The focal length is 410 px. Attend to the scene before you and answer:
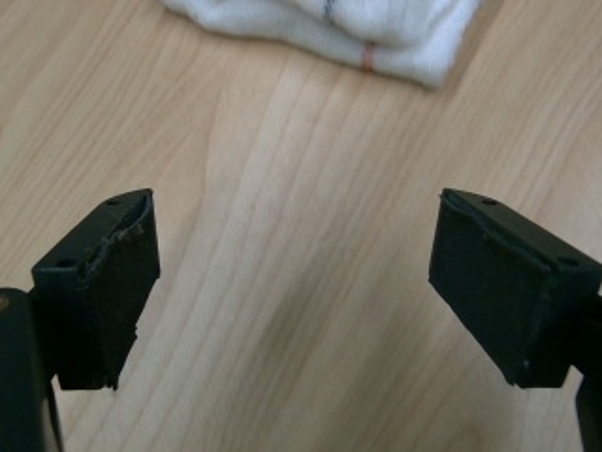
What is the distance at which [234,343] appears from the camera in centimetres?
13.4

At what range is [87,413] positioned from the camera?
5.31 inches

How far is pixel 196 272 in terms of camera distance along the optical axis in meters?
0.14

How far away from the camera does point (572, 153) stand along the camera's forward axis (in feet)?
0.45

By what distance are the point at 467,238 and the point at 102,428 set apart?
0.424 feet

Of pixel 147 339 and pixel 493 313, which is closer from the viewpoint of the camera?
pixel 493 313

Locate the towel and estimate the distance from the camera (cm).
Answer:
[339, 29], 16.0 cm

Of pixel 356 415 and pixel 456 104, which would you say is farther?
pixel 456 104

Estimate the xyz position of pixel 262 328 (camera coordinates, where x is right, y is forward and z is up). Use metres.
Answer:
(-0.013, 0.134, -0.034)

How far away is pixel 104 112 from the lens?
176 millimetres

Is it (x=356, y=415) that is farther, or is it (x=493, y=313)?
(x=356, y=415)

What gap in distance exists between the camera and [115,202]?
90mm

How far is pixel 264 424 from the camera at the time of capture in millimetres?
125

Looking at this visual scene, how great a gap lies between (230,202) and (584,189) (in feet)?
0.38

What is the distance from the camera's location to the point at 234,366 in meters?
0.13

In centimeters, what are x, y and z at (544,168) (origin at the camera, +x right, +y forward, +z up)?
(7.7, 13.6, 1.8)

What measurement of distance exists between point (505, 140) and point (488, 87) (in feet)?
0.07

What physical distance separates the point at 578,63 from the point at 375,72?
2.62 inches
